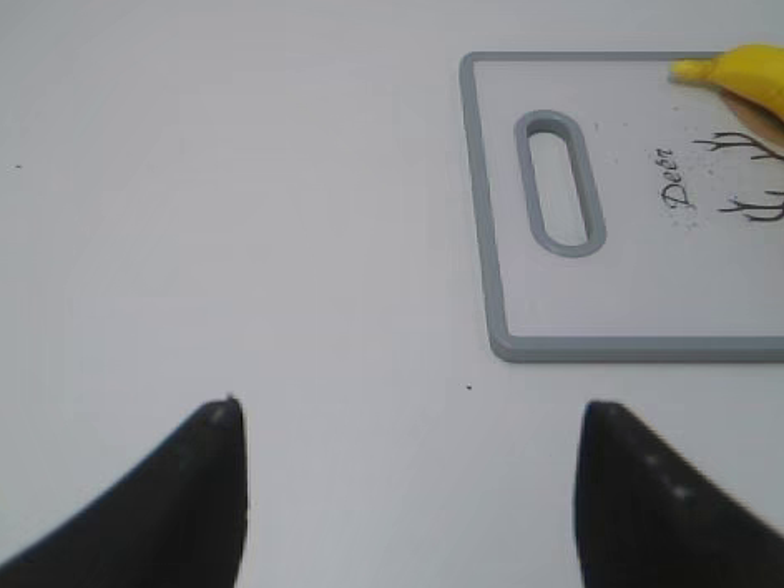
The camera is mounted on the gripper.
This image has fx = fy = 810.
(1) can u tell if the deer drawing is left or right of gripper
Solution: I'm going with right.
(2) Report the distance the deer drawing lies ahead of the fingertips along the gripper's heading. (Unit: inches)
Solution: About 14.8 in, forward only.
